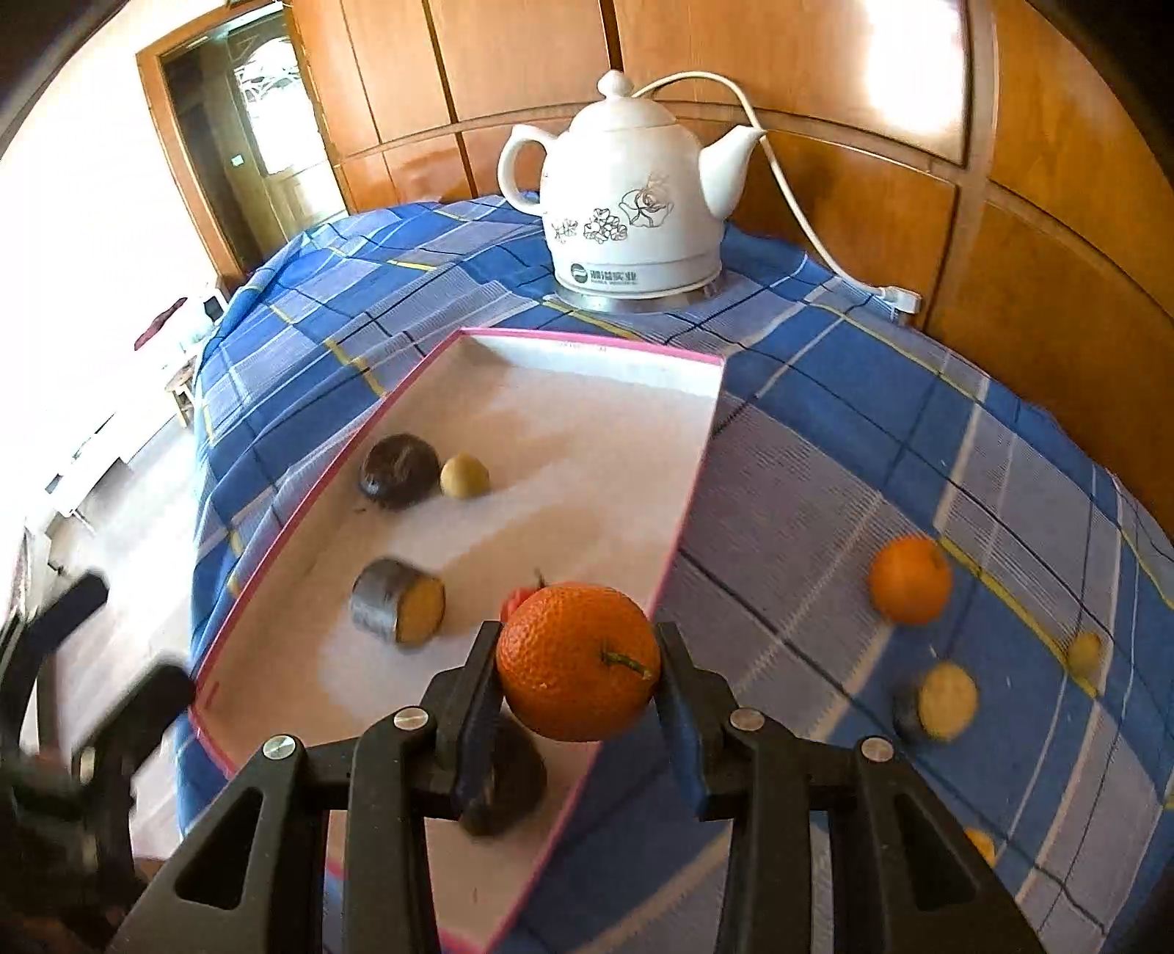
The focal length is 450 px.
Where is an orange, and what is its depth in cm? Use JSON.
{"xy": [577, 661], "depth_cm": 9.1}
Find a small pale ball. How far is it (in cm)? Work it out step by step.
Position in the image: (464, 475)
Edges: (439, 481), (489, 471)
Apparent size = √((489 - 439)² + (481 - 471)²) = 51 px
Physical size ≈ 2.6 cm
Depth = focal length · physical size / apparent size = 450 · 2.6 / 51 = 22.9 cm
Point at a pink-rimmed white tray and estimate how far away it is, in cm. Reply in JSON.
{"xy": [587, 342], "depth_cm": 26.5}
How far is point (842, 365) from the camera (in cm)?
26.8
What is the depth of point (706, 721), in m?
0.077
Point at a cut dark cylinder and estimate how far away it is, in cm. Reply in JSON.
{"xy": [398, 611], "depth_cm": 16.3}
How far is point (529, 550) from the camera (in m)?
0.212
